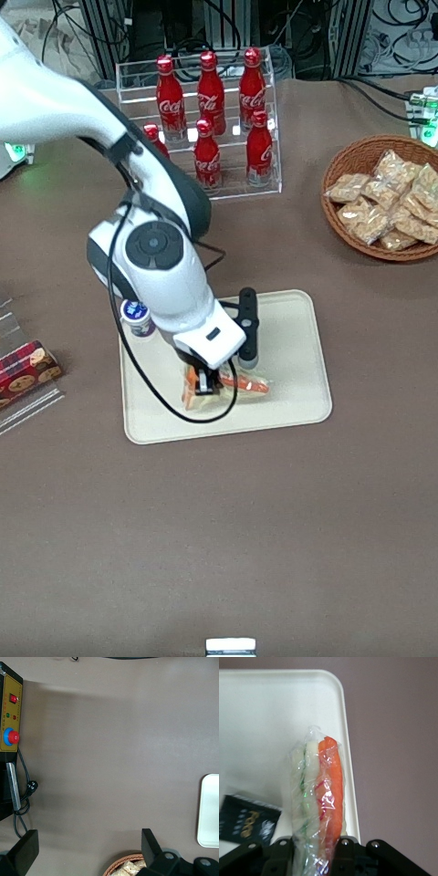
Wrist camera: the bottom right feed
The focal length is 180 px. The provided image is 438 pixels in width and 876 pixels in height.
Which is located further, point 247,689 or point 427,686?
point 427,686

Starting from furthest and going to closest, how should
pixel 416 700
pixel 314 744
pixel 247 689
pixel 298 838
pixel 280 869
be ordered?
pixel 416 700 > pixel 247 689 > pixel 314 744 > pixel 298 838 > pixel 280 869

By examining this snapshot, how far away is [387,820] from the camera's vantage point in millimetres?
281

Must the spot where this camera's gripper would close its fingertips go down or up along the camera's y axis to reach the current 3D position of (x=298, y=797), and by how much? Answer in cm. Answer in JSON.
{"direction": "up", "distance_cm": 2.9}

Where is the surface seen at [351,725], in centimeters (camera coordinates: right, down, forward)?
(3.6, -6.5, 27.7)

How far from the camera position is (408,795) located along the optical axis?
0.290 meters

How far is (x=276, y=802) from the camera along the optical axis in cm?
25.1

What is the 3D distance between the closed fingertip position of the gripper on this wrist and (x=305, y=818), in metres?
0.034

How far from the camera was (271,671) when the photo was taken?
25.4 cm

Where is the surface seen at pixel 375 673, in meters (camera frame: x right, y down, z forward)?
(0.078, -0.154, 0.288)

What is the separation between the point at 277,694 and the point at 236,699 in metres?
0.057

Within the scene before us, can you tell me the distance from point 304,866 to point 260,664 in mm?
270

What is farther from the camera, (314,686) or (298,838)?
(314,686)

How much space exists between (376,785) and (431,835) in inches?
5.28

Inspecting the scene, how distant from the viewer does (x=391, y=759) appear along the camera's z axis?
0.941 feet

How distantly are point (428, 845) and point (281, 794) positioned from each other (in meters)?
0.259

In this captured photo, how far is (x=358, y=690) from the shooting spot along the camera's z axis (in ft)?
0.924

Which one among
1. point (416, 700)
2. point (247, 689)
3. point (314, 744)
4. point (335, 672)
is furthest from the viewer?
point (416, 700)

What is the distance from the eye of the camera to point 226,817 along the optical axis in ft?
0.705

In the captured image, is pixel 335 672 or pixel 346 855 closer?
pixel 346 855

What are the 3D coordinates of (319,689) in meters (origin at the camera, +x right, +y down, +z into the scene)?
(-0.014, -0.118, 0.270)

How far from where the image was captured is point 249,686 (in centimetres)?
25.2

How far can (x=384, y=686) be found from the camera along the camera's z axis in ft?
0.953

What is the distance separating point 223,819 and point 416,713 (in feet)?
1.085

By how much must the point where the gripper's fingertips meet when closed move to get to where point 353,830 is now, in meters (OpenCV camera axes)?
(0.044, 0.044, 0.112)

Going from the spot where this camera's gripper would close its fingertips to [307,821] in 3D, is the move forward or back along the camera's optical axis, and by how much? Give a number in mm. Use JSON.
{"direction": "back", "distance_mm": 30}

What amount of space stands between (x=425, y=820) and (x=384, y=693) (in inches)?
8.89
